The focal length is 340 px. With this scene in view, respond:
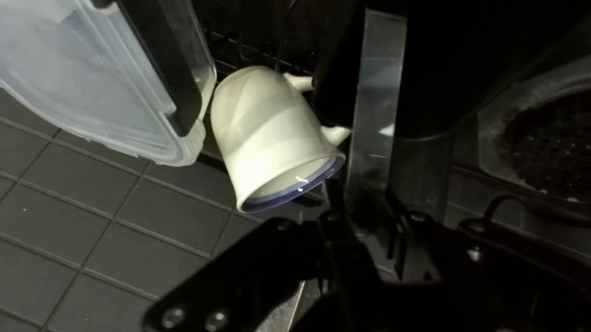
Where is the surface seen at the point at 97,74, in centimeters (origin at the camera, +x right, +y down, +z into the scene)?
(-9.9, -4.6, 16.9)

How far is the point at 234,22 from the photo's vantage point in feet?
0.871

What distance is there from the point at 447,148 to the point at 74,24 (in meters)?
0.268

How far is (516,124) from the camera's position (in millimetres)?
155

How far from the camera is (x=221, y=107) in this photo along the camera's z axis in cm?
25.3

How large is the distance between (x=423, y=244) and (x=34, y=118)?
15.65 inches

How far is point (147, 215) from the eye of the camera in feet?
1.051

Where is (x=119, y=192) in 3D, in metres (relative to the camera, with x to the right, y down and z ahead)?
(-0.169, 0.026, 0.325)

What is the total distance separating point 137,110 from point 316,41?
0.144 metres

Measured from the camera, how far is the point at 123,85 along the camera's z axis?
0.552 feet

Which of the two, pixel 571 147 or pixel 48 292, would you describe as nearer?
pixel 571 147

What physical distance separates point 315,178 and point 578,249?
0.311 meters

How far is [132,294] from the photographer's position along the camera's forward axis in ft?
0.950

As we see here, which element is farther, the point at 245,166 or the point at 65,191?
the point at 65,191

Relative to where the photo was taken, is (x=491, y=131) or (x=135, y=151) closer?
(x=491, y=131)

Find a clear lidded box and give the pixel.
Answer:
(92,82)

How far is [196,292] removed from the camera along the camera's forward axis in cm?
8.7

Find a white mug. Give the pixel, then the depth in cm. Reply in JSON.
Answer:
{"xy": [272, 128], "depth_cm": 23.4}

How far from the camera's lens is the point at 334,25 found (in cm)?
10.4

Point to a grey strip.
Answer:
(378,92)
